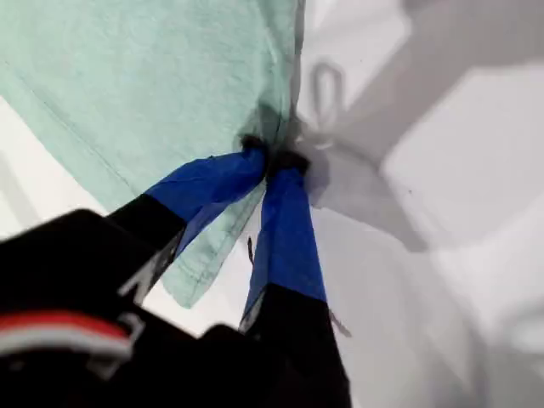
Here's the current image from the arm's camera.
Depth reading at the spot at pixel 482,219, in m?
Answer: 0.125 m
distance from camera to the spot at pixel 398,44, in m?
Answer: 0.124 m
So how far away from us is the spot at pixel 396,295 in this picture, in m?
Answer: 0.149 m
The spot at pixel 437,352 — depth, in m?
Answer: 0.145 m
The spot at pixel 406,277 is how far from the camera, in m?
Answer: 0.145 m
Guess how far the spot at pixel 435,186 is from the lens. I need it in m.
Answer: 0.131 m
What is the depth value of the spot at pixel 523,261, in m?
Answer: 0.121 m
